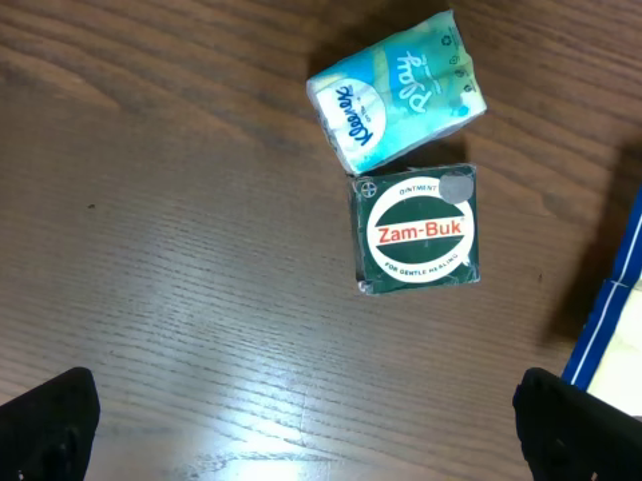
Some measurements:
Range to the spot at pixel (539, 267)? 10.3 in
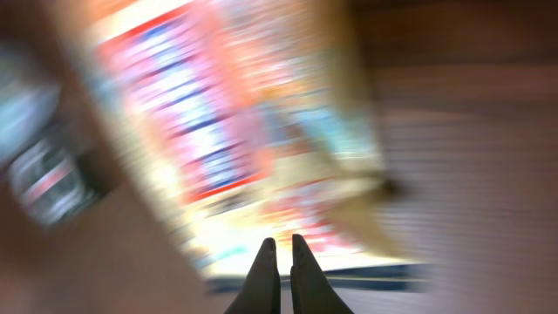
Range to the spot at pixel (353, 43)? 5.1 in
